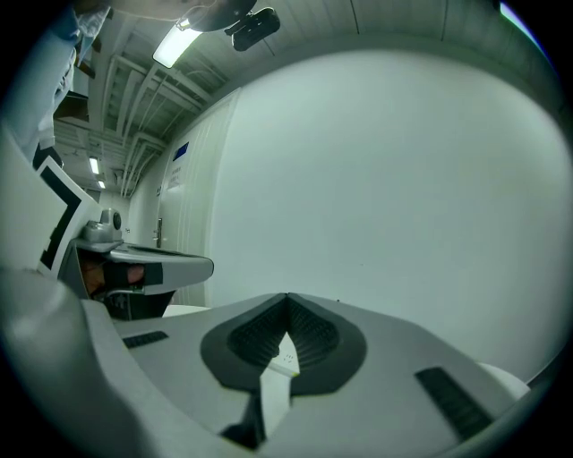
Question: Tell me: the spot at (255, 133) or the spot at (297, 210), which is nearer the camera?
A: the spot at (297, 210)
B: the spot at (255, 133)
Answer: A

Question: Tell me: the spot at (312, 218) or the spot at (201, 158), which is nearer the camera?
A: the spot at (312, 218)
B: the spot at (201, 158)
Answer: A

Question: Tell me: the white wall at (384, 178) or the spot at (272, 122), which is nearer the camera?
A: the white wall at (384, 178)
B: the spot at (272, 122)
Answer: A

